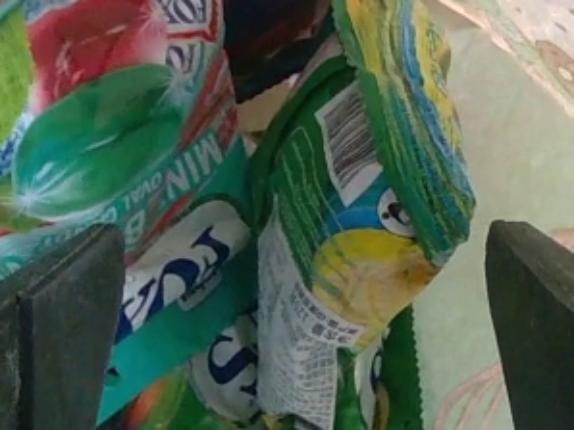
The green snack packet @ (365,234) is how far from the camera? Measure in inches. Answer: 7.0
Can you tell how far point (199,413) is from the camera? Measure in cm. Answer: 21.7
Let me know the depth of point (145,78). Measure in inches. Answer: 6.9
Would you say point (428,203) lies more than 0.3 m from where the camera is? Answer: no
